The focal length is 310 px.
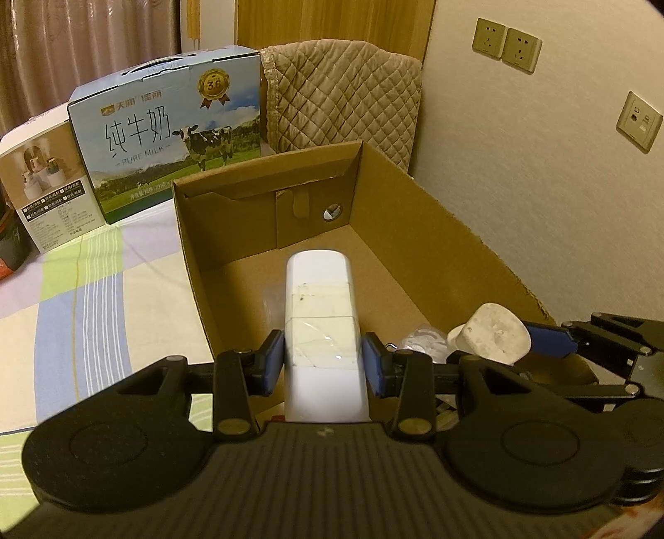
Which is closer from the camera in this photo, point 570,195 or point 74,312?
point 74,312

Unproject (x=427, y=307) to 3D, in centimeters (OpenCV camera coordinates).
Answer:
(11.2, 4.8, 32.1)

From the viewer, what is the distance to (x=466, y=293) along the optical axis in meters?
0.259

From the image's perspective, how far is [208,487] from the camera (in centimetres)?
4.1

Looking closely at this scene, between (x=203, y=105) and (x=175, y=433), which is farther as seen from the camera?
(x=203, y=105)

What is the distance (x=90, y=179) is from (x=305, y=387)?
0.404 m

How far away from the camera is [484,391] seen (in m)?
0.069

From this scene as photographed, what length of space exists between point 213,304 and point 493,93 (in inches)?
27.80

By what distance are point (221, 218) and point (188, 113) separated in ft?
0.602

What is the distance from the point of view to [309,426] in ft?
0.197

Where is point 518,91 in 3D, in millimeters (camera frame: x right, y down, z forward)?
(421, -370, 496)

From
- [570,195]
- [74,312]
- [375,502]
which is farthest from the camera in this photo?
[570,195]

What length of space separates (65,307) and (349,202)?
39.5cm

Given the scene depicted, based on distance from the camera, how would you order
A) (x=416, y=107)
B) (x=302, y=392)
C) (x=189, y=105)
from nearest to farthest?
(x=302, y=392)
(x=189, y=105)
(x=416, y=107)

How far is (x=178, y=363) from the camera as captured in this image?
0.284 feet

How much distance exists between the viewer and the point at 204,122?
0.382 metres

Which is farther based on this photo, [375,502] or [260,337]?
[260,337]

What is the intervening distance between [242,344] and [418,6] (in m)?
0.806

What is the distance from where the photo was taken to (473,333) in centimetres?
15.6

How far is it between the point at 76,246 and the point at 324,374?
434 millimetres

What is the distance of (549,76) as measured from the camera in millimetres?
416

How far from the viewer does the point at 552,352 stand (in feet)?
0.485

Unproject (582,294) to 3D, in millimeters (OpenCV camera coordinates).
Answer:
(588, 74, 520)
